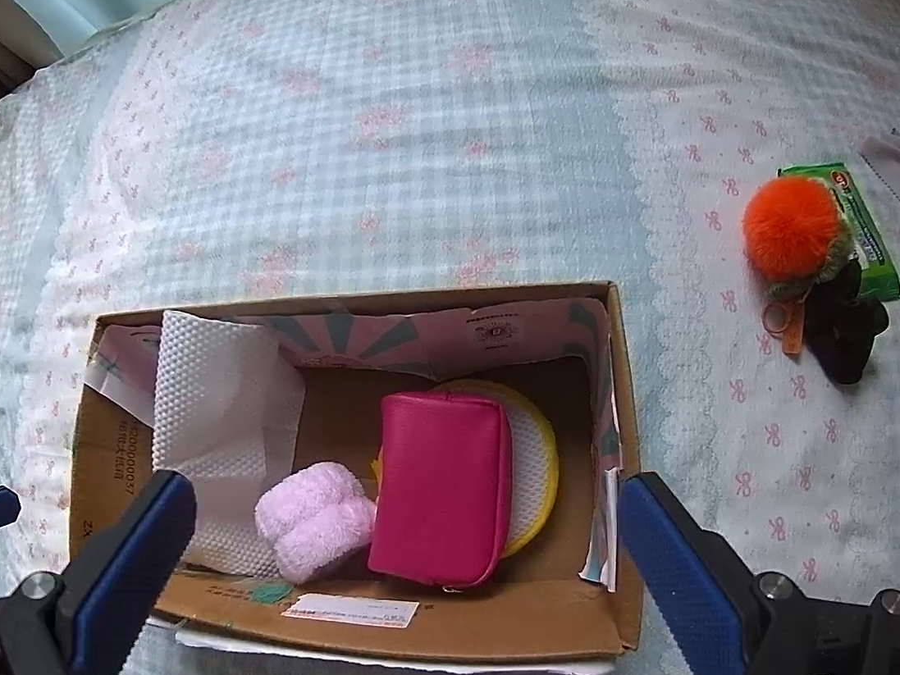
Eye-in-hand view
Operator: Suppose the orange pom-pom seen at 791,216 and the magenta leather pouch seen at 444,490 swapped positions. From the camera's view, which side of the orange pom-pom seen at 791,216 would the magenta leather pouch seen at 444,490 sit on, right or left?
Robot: right
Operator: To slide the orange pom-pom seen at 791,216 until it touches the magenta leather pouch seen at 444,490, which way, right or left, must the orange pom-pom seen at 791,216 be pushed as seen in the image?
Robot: left
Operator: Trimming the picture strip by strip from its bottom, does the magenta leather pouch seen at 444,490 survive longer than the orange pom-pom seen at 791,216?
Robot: no
